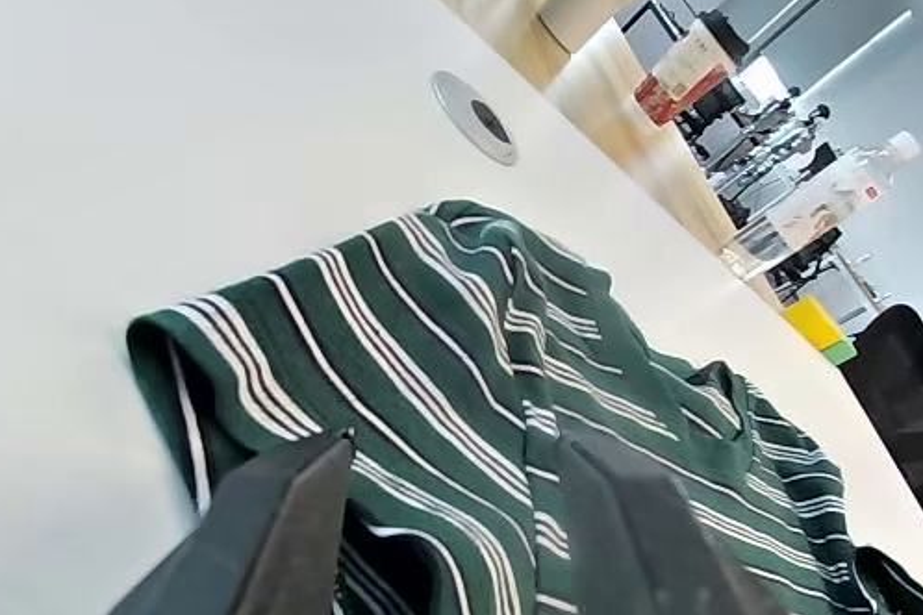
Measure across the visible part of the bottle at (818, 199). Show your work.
Actual span: about 5.6 cm
Edge pixels: (807, 181), (835, 224)
Apparent span = sqrt((835 - 807)^2 + (224 - 181)^2) = 51 px
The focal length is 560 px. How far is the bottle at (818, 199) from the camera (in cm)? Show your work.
Depth = focal length * actual span / apparent span = 560 * 5.6 / 51 = 61.5 cm
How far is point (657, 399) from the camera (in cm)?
26.7
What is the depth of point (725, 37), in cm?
63.8
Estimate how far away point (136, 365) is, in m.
0.109
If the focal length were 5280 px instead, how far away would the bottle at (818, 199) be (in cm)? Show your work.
Depth = focal length * actual span / apparent span = 5280 * 5.6 / 51 = 579.8 cm
